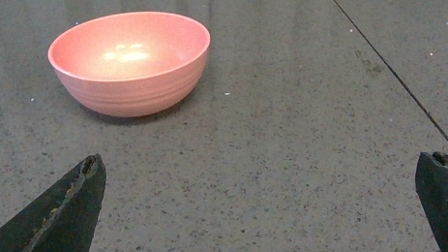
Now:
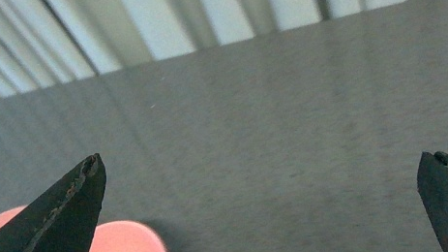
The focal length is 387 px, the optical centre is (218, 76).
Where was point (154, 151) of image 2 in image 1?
out of view
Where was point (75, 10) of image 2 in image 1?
out of view
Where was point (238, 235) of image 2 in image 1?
hidden
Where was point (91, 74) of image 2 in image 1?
out of view
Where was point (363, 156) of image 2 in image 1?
hidden
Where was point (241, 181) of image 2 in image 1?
hidden
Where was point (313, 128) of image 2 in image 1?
hidden
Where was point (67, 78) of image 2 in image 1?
out of view
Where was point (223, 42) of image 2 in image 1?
out of view
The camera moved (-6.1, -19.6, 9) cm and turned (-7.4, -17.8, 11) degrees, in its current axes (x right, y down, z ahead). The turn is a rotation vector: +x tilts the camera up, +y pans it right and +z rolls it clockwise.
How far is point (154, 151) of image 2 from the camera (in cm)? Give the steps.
In image 1: out of view, so can't triangulate
Depth by eye: about 48.6 cm
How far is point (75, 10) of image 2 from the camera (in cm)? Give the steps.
In image 1: out of view, so can't triangulate
Depth by eye: about 62.5 cm
